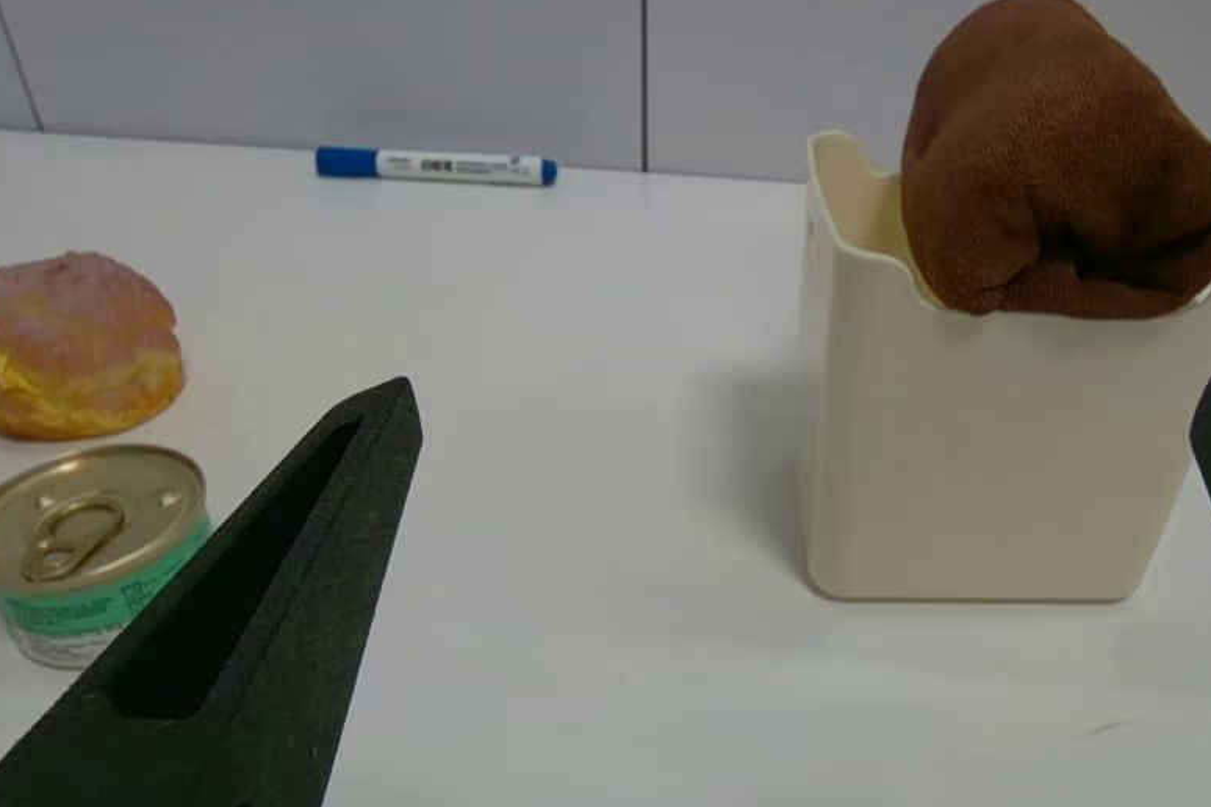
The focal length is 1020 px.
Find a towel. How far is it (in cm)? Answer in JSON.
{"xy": [1078, 207], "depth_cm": 24.2}
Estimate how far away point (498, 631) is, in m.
0.315
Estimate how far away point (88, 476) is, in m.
0.315
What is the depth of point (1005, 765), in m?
0.278
